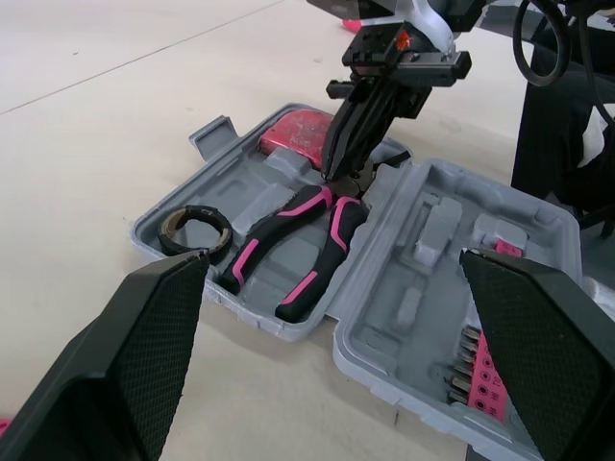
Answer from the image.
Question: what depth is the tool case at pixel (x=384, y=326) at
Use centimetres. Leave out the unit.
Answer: 20.3

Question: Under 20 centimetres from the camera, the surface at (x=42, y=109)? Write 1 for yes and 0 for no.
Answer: 0

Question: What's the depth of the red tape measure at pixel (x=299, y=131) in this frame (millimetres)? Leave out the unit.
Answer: 304

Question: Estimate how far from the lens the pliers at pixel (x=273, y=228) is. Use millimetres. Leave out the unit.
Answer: 232

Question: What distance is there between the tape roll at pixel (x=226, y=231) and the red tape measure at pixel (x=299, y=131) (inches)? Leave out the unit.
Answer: 4.7

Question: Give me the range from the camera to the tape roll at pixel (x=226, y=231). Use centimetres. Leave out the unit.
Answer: 22.8

